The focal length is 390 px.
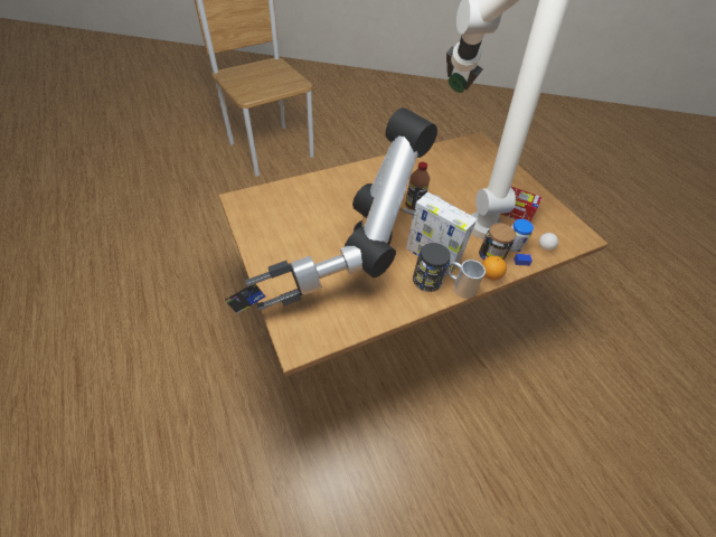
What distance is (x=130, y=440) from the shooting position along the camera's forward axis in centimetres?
139.6

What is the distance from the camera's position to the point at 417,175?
1252 millimetres

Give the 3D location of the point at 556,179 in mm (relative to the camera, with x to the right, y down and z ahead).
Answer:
(1271, -569, 2495)

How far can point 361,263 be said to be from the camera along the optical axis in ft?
3.257

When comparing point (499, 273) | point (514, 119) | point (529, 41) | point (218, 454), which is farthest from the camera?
point (218, 454)

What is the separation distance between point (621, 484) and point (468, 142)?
140.4 cm

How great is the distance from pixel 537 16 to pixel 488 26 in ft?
0.568

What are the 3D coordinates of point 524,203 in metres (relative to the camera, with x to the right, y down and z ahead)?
(0.549, -0.216, 1.289)

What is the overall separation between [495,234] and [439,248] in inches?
7.82

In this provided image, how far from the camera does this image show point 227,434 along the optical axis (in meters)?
1.425

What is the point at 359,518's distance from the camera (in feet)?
4.212

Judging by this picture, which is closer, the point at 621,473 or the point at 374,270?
the point at 374,270

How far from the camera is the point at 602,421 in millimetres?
1530

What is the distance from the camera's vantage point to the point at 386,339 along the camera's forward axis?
1.706m

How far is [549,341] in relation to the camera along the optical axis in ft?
5.717

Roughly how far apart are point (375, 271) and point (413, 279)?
0.185 metres

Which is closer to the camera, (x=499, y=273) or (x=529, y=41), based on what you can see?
(x=529, y=41)

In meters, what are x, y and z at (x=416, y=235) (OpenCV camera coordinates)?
(0.175, -0.098, 1.160)

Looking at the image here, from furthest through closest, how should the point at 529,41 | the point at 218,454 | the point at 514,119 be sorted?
the point at 218,454, the point at 514,119, the point at 529,41

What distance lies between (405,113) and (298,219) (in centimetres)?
48.7

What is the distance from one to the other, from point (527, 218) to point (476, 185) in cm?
23.7

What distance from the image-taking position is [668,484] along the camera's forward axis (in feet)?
4.586
